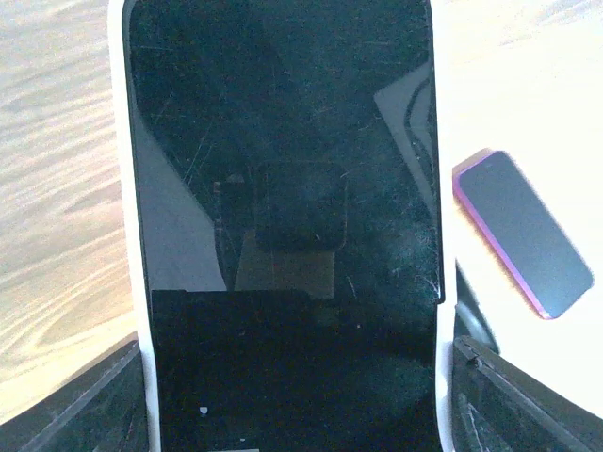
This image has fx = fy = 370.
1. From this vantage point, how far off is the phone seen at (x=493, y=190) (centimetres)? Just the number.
32.5
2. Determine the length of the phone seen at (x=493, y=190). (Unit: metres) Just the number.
0.148
